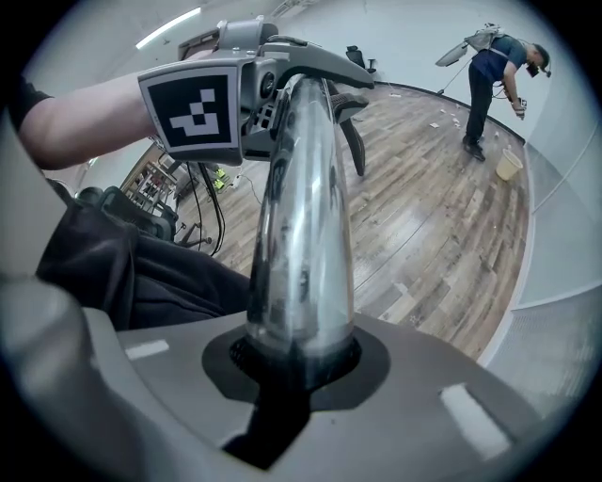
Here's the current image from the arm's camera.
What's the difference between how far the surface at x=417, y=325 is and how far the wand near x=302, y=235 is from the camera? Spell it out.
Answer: Forty-nine centimetres
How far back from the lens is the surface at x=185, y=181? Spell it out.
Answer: Two hundred eighteen centimetres
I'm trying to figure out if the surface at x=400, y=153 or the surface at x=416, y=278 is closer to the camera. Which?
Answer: The surface at x=416, y=278
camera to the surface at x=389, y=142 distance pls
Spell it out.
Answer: One hundred twenty-one centimetres
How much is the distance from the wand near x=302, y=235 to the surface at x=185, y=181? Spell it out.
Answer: Three hundred eighteen centimetres
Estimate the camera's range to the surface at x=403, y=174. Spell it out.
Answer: Ninety-nine centimetres
